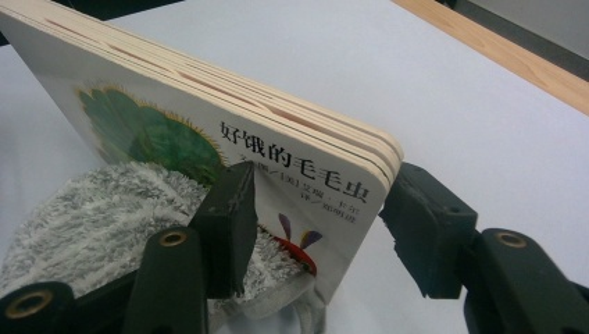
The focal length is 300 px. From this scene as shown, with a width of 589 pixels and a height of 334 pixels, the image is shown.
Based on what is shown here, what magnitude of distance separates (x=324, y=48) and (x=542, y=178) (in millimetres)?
235

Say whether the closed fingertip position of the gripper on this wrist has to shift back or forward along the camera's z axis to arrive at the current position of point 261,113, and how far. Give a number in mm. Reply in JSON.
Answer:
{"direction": "back", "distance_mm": 27}

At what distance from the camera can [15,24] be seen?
0.117m

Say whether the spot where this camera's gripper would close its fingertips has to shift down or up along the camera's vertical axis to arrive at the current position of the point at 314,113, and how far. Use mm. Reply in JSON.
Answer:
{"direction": "up", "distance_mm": 22}

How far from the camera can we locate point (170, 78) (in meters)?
0.093

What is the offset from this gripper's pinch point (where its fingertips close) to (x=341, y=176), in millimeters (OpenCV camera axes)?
(4, -4, -31)

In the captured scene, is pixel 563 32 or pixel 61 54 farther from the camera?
pixel 563 32

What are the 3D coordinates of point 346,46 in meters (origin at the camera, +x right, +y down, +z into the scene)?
(0.059, -0.133, 0.335)

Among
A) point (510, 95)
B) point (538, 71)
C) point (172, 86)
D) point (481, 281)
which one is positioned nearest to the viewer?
point (481, 281)

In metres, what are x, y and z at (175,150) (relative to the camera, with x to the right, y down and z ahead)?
(-0.050, -0.007, 0.127)

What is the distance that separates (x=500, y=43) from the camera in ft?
1.267

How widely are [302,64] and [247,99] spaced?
242mm

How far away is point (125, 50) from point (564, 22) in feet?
5.883

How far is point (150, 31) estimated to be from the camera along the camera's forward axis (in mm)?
346

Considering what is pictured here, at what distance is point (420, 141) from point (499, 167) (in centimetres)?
6.4

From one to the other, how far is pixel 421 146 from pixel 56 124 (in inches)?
12.21

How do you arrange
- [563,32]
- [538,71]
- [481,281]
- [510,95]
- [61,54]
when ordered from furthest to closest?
[563,32] > [538,71] > [510,95] > [61,54] > [481,281]

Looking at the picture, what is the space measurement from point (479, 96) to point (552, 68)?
0.493ft

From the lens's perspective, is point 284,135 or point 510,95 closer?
point 284,135

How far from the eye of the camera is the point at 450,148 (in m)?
0.251

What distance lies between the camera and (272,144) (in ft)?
0.281

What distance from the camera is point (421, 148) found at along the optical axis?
0.819ft

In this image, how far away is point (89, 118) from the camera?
163mm

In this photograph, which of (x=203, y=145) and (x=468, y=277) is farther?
(x=203, y=145)

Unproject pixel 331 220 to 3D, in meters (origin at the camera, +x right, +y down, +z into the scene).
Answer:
(0.012, 0.017, 0.097)

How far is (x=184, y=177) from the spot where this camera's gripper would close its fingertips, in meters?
0.069

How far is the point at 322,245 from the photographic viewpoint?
117mm
